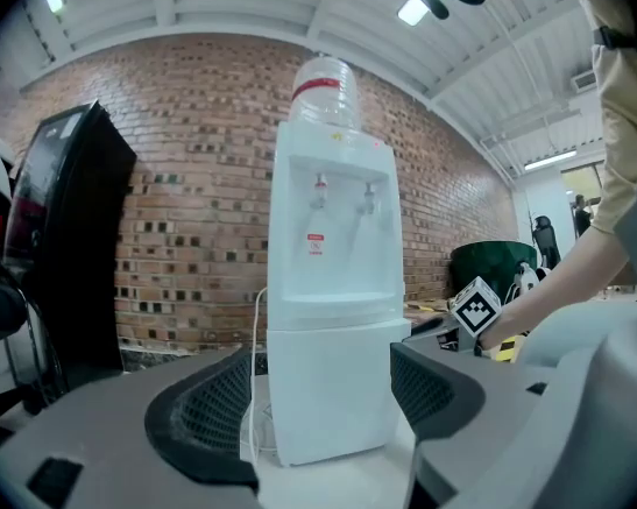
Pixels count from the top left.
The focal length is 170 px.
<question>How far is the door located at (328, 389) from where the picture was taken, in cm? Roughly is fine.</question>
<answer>31 cm.</answer>
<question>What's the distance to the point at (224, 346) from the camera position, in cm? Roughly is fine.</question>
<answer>69 cm.</answer>
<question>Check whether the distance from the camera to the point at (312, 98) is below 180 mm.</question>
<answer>No.</answer>
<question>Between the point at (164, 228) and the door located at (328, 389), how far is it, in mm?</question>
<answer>887 mm.</answer>
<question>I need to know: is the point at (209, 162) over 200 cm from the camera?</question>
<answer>No.</answer>
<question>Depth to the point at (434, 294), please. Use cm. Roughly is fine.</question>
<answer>121 cm.</answer>
